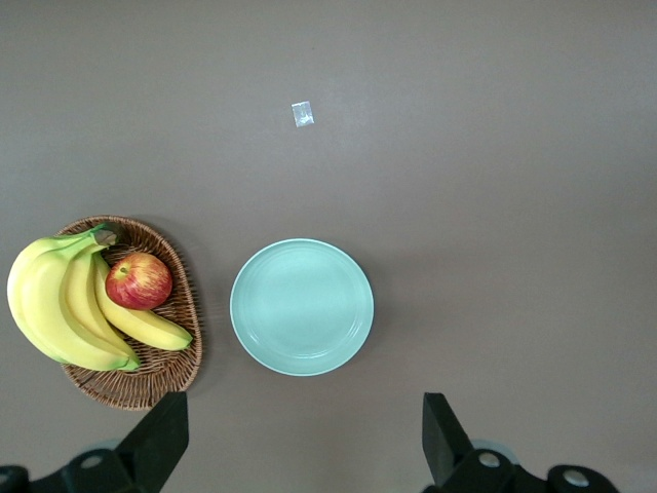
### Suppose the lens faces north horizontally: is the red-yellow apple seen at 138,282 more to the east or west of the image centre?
west

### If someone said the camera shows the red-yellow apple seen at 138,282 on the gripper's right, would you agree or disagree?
disagree

